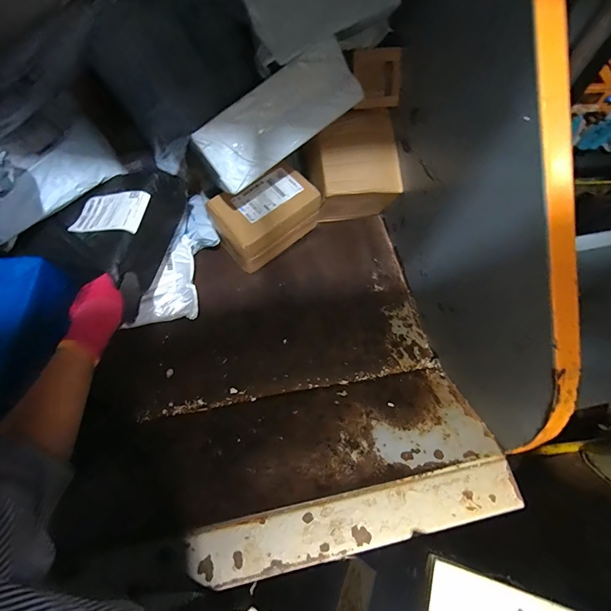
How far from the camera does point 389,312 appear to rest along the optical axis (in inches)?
28.05

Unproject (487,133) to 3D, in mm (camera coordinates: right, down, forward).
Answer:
(247, -235, 465)

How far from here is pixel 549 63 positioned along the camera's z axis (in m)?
0.359

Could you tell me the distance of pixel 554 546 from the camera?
4.351 feet

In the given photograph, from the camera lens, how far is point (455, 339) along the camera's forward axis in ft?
2.054

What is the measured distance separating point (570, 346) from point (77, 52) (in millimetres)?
749

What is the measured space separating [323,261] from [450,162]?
1.006ft

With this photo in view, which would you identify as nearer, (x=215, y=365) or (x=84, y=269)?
(x=84, y=269)

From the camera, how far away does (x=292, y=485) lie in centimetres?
47.2

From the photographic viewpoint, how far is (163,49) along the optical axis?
512 millimetres

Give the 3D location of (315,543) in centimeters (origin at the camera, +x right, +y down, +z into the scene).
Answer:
(1.3, 30.5, 43.8)

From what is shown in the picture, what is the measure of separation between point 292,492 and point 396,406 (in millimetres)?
223

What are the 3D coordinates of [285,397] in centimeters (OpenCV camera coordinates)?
(-3.6, 16.4, 60.6)

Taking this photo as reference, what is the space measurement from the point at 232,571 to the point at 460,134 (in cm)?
67.7

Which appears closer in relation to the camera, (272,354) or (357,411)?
(357,411)

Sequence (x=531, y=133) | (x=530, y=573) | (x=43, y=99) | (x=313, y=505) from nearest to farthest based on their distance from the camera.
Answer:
1. (x=531, y=133)
2. (x=313, y=505)
3. (x=43, y=99)
4. (x=530, y=573)

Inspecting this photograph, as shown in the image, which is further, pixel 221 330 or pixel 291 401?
pixel 221 330

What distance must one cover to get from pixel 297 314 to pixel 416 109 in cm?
42.5

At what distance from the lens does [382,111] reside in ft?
2.175

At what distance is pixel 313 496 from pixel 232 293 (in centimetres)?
39.6

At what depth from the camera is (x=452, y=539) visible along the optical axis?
59.06 inches

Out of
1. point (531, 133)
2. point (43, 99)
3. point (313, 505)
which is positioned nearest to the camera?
point (531, 133)

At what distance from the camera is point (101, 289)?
473 millimetres
